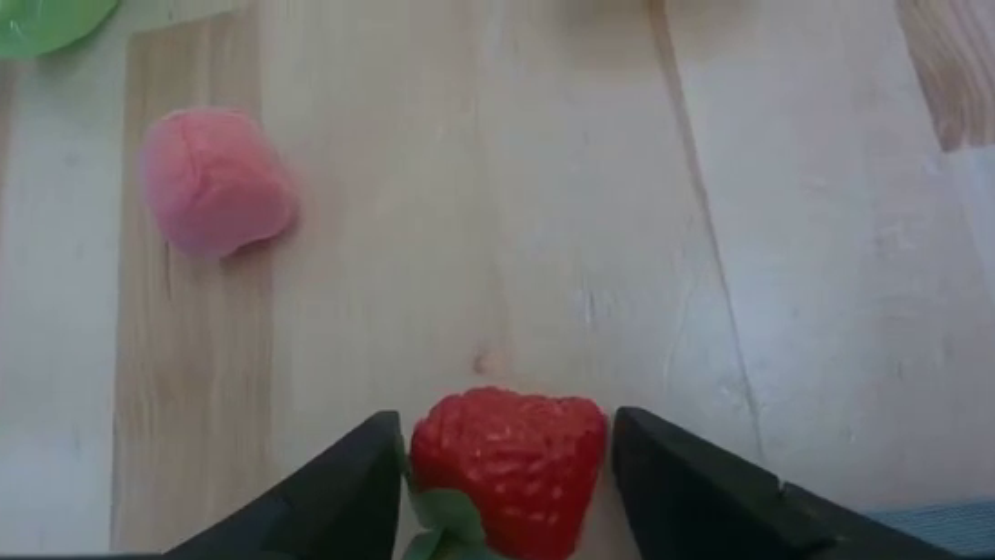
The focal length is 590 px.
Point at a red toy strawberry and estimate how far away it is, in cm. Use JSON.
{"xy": [506, 444], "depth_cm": 9.6}
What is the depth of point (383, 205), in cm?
13.2
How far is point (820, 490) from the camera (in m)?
0.104
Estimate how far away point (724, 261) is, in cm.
11.5
